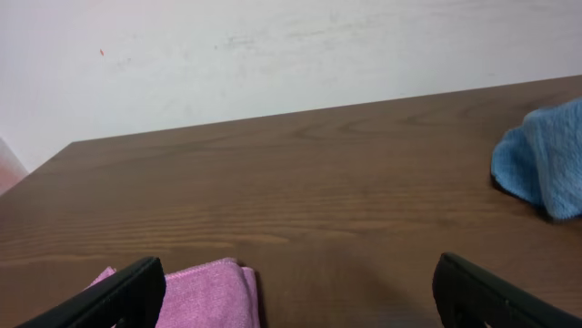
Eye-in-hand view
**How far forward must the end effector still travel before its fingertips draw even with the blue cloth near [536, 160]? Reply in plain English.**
The fingertips would draw even with the blue cloth after a forward move of 8.1 inches.

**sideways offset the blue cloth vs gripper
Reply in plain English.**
The arm's lateral step to align the jaws with the blue cloth is 10.0 inches to the right.

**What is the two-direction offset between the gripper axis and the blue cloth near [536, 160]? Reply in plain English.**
The in-plane displacement from the gripper axis to the blue cloth near [536, 160] amounts to 10.0 inches to the right and 2.3 inches down.

